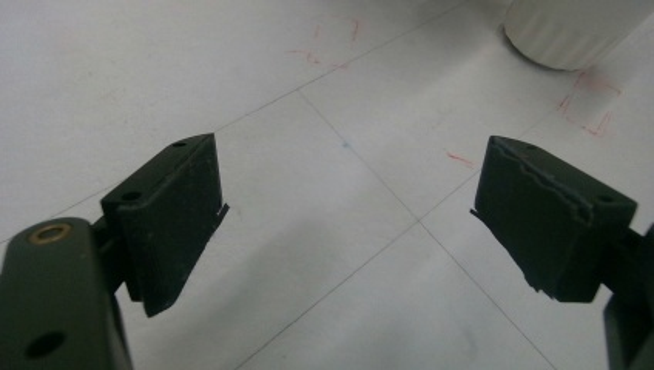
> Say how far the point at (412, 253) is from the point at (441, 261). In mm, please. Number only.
14
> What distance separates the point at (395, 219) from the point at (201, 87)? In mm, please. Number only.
125
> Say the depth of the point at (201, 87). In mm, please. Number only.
182
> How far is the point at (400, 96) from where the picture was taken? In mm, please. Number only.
198
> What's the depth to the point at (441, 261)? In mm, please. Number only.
154
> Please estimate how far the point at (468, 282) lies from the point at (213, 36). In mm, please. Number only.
196
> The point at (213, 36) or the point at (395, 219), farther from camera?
point at (213, 36)
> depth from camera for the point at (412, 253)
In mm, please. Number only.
154
